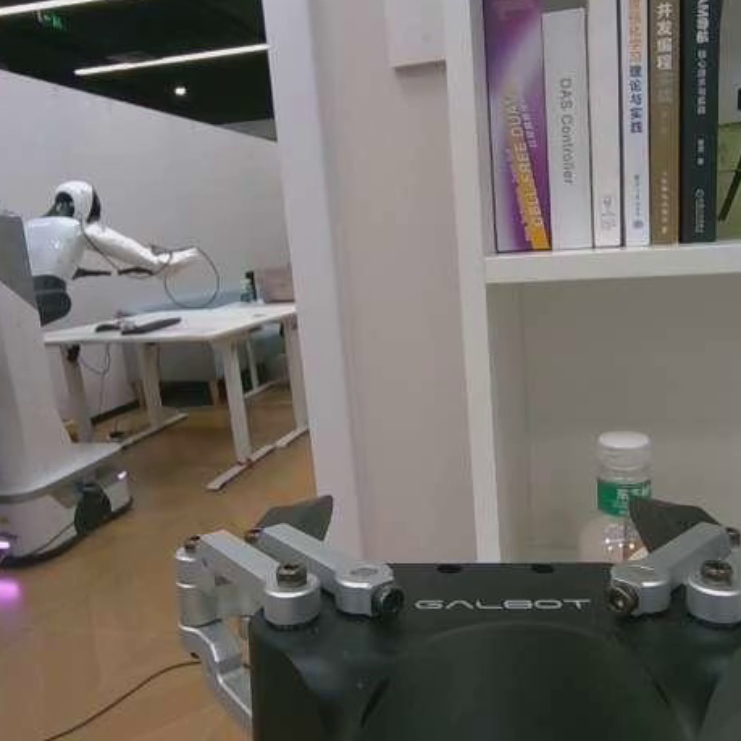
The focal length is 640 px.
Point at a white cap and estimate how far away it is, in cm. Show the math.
Pixel: (620, 449)
Edges: (598, 450), (649, 450)
Apparent size = 649 − 598 = 51 px
True size ≈ 3.8 cm
Depth = focal length × true size / apparent size = 640 × 3.8 / 51 = 47.7 cm
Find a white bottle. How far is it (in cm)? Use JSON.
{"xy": [611, 538], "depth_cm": 47.8}
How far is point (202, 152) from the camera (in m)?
5.054
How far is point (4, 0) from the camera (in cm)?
565.5
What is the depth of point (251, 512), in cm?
262.3
